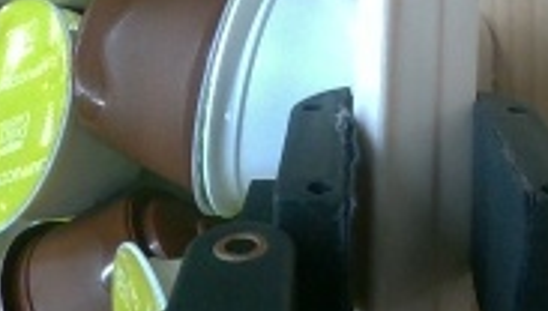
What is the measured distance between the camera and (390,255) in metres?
0.089

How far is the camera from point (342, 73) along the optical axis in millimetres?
103

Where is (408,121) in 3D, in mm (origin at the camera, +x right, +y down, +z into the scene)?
(19, -5, 91)

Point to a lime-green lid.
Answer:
(4, 118)

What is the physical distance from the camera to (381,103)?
0.292ft

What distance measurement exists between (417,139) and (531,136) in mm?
16

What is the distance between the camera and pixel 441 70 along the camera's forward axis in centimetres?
9.4

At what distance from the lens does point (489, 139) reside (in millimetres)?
87

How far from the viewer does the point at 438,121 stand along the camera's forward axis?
0.094 m

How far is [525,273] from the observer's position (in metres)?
0.073

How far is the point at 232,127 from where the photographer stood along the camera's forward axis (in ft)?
0.368

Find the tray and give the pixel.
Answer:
[402, 139]

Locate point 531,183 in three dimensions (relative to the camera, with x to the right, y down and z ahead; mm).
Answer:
(30, 3, 72)

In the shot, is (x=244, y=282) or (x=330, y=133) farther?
(x=330, y=133)

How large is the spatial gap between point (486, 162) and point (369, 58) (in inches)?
0.87

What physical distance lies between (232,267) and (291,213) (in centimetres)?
1.0
